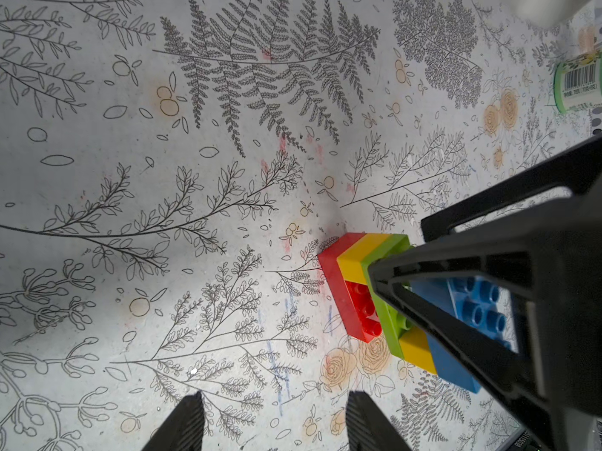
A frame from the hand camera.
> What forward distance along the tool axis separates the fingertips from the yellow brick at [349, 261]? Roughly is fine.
0.08 metres.
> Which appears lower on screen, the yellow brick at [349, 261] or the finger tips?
The finger tips.
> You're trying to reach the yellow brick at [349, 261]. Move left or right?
Right.
